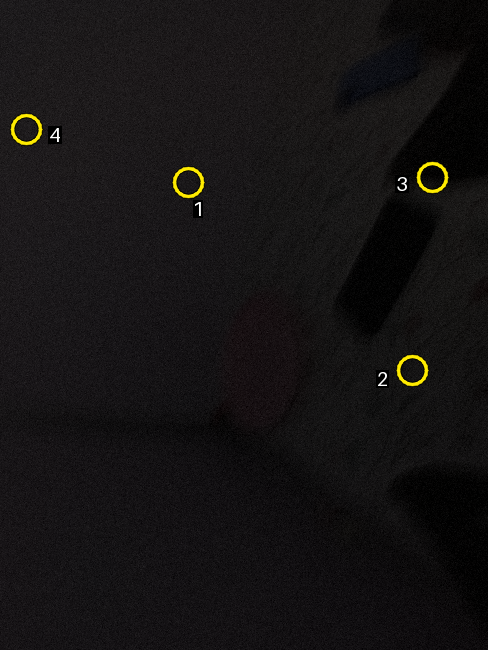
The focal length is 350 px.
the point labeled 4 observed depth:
17.1 inches
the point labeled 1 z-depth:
22.6 inches
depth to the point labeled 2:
11.5 inches
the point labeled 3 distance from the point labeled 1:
21.9 inches
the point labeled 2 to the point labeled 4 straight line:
25.5 inches
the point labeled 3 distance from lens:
3.3 inches
